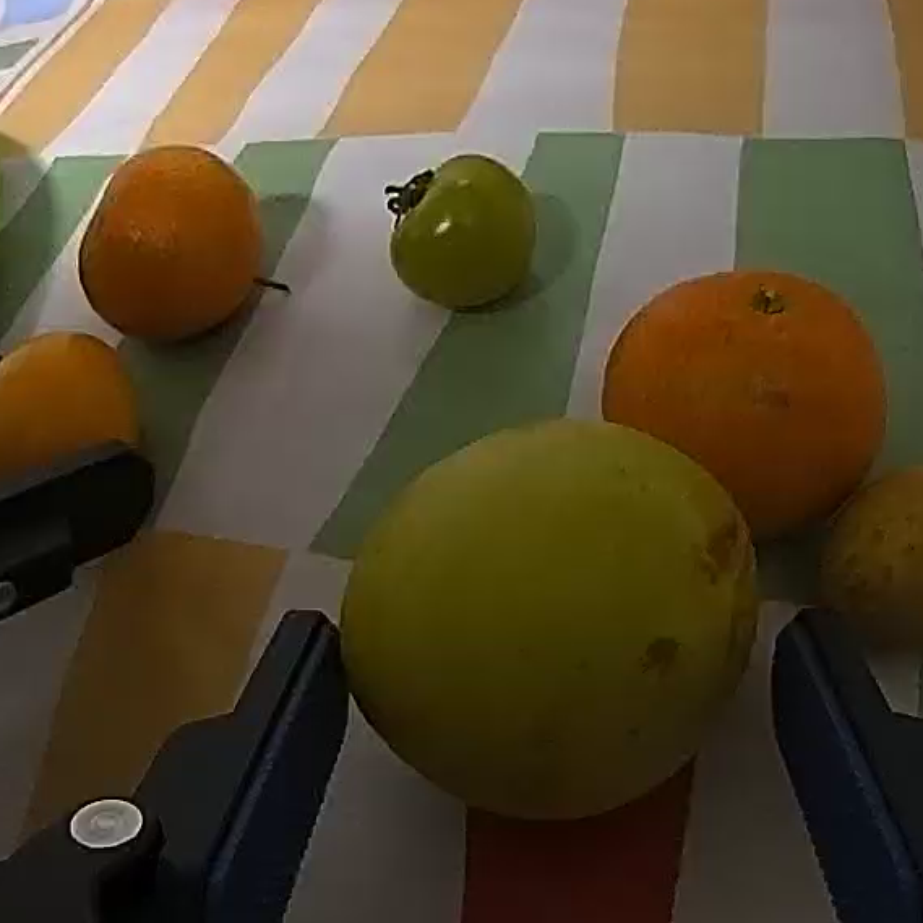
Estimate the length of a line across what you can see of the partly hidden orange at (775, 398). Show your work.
Real size ≈ 3.9 cm
Edges: (651, 300), (867, 471)
Size in the image = √((867 − 651)² + (471 − 300)²) = 275 px
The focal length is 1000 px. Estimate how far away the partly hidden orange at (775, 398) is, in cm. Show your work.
Depth = focal length × real size ÷ size in the image = 1000 × 3.9 ÷ 275 = 14.2 cm
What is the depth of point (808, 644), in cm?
10.4
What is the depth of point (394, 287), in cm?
20.2
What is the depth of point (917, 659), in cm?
13.3
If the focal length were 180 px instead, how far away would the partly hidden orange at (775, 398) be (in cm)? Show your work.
Depth = focal length × real size ÷ size in the image = 180 × 3.9 ÷ 275 = 2.6 cm
